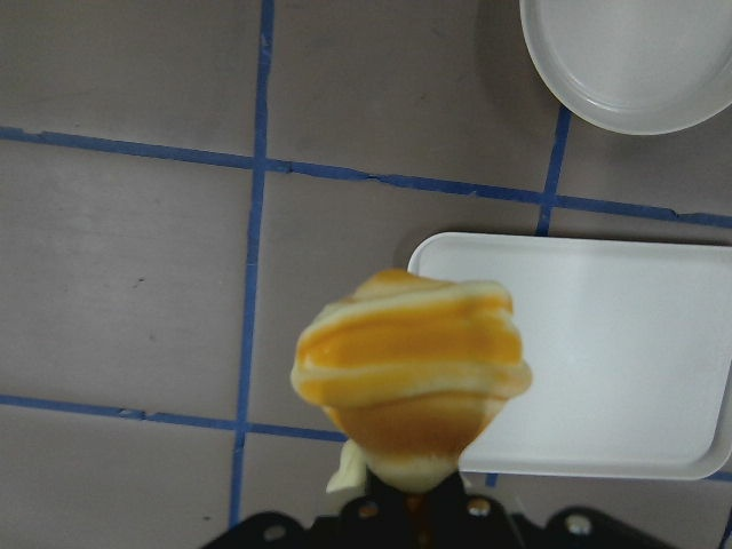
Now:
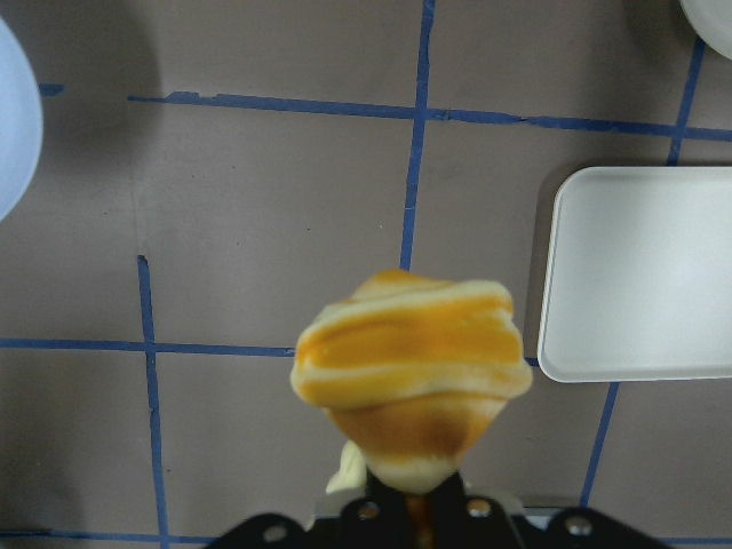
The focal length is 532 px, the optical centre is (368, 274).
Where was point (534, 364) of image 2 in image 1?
hidden
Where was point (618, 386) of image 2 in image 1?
[496, 477]
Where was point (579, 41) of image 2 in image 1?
[431, 97]
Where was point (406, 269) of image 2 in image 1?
[249, 328]
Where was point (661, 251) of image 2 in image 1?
[534, 329]
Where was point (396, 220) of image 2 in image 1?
[236, 276]
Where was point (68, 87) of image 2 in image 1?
out of view
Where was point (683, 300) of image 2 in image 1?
[563, 386]
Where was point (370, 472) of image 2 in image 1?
on the gripper
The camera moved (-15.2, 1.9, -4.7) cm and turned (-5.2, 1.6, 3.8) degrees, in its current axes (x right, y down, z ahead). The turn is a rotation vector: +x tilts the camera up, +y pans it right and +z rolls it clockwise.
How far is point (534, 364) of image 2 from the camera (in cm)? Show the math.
In image 1: hidden, so can't triangulate
Depth ≈ 55.2 cm
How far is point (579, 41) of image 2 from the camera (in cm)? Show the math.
In image 1: (431, 97)
Lens distortion: small
Without the rotation = (431, 97) rotated by (5.2, -1.6, -3.8) degrees = (404, 39)
Shift in x = 404 - 579 = -175 px
Pixels from centre = 404 - 368 = 36 px
Depth = (focal length × move right - pixels from centre × move ahead) / shift = (532 × (-15.2) - 36 × (-4.7)) / (-175) = (-8086.4 - (-169.2)) / (-175) = -7917.2 / (-175) = 45.2 cm
